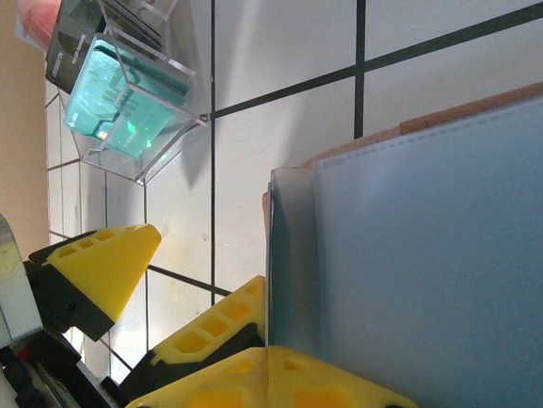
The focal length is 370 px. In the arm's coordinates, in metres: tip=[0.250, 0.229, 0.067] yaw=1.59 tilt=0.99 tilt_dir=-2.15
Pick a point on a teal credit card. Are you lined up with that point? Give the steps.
Teal credit card: pixel (94, 107)
Where the gripper would land if it went straight down: (352, 342)
Offset right in the image ≈ -0.174 m
Offset up in the image ≈ 0.118 m
Image right, in the arm's axes = (cos(yaw), sin(yaw)) = (cos(1.59), sin(1.59)) = (-0.019, 1.000)
Image up, in the arm's axes = (-sin(yaw), cos(yaw)) = (-1.000, -0.019)
Move = offset right × image right + offset up × image up = -0.174 × (-0.019, 1.000) + 0.118 × (-1.000, -0.019) = (-0.115, -0.176) m
New position = tip + move = (0.250, 0.229) + (-0.115, -0.176) = (0.135, 0.053) m
Length of the move = √((-0.115)² + (-0.176)²) = 0.210 m
Lined up (within 0.02 m)? 0.210 ≥ 0.02, so no
